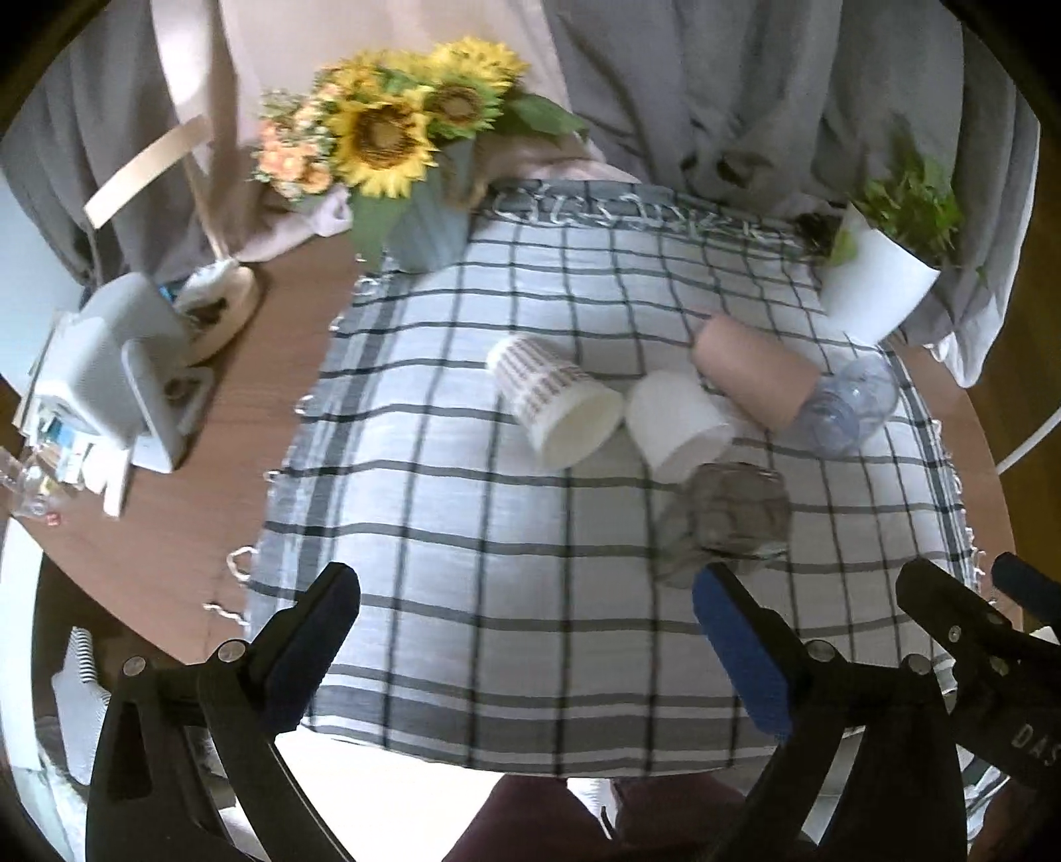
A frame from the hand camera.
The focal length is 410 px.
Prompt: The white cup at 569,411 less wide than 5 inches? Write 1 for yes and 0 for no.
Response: 1

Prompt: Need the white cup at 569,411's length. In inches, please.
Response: 4.0 inches

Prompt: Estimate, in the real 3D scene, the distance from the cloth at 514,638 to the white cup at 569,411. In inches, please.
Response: 6.1 inches

